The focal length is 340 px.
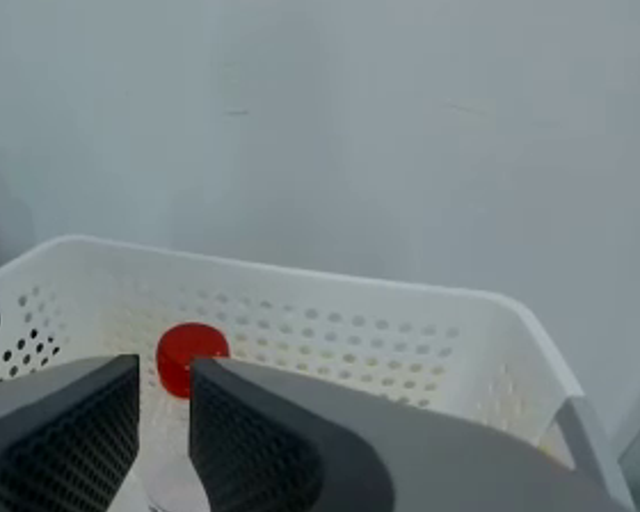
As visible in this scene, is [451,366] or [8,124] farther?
[8,124]

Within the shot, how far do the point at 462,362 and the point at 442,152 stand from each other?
0.518 metres

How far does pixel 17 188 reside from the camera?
2.709 ft

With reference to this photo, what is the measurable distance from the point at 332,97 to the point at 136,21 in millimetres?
477

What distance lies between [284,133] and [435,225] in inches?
14.07

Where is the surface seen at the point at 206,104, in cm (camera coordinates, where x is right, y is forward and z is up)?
(-22.4, 67.2, 32.5)

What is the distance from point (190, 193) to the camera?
2.534ft

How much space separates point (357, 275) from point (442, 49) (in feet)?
1.584

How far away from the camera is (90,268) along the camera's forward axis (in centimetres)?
25.1

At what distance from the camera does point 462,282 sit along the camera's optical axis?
80.7 cm

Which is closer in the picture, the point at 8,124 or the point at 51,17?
the point at 51,17

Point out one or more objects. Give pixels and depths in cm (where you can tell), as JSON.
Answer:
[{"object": "white basket", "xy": [350, 286], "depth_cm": 24.7}, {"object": "bottle", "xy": [179, 467]}]

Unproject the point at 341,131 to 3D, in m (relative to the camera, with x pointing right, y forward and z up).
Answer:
(0.052, 0.684, 0.239)

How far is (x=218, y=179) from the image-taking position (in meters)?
0.751

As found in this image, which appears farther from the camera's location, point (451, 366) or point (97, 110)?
point (97, 110)

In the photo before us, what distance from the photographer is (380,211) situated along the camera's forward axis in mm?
752

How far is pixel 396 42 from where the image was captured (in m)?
0.603

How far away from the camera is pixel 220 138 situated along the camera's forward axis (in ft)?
2.315
